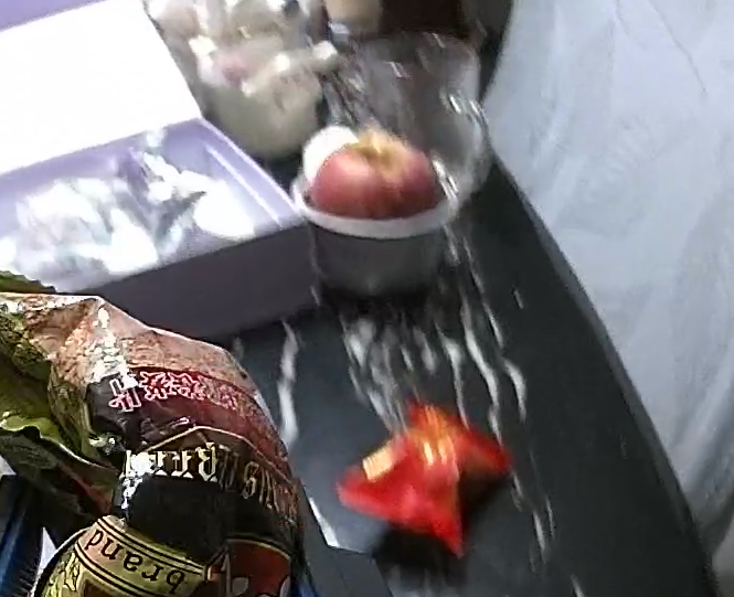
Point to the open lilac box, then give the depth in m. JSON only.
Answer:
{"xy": [120, 245], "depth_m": 0.483}

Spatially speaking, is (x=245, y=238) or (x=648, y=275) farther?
(x=648, y=275)

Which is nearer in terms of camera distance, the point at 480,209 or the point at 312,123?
the point at 480,209

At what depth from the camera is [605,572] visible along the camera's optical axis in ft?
0.84

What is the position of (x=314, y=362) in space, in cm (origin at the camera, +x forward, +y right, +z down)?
(37.1, -2.9, 3.5)

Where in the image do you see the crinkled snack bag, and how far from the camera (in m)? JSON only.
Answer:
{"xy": [131, 510], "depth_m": 0.070}

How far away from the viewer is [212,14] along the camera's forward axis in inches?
20.47

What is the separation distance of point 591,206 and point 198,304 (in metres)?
0.37

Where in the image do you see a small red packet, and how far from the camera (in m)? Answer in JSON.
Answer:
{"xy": [424, 471], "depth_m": 0.265}

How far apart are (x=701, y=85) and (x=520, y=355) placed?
0.28 m

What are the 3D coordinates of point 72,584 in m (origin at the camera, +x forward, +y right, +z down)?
(0.065, -0.031, 0.032)

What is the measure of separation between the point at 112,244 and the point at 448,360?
244 millimetres

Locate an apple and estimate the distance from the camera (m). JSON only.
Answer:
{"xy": [374, 179], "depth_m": 0.373}

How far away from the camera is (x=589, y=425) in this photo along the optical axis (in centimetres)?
32.4

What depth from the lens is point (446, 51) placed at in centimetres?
48.8

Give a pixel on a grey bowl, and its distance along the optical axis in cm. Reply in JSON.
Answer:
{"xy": [374, 245], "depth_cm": 38.0}

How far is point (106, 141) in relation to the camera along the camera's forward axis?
1.702 ft

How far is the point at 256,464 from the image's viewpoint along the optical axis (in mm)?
85

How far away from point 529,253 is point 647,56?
0.23 metres

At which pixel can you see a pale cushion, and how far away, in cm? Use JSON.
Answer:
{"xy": [716, 113], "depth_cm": 45.4}

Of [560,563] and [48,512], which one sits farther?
[560,563]

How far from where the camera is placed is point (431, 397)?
0.34 metres

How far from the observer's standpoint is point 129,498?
7.1cm
